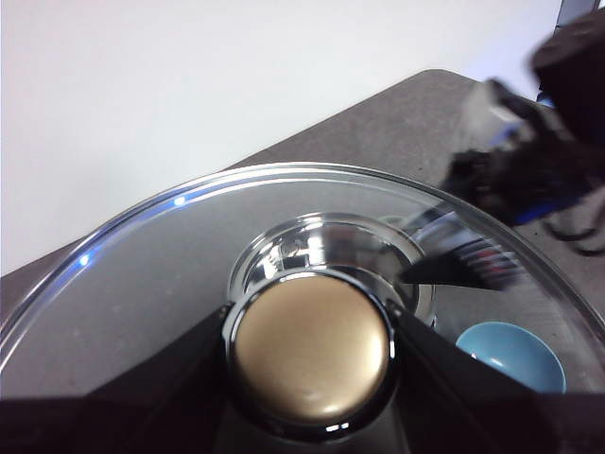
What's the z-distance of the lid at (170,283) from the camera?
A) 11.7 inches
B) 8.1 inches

B

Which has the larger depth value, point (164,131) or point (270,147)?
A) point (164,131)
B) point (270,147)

B

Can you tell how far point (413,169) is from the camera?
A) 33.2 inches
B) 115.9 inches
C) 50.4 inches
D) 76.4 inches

A

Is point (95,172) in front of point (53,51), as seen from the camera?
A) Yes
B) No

B

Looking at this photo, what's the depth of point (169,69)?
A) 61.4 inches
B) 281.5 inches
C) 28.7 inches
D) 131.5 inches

C

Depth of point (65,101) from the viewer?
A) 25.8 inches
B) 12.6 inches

A

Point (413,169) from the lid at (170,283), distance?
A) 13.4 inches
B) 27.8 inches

B

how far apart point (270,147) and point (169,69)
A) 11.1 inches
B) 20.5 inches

A

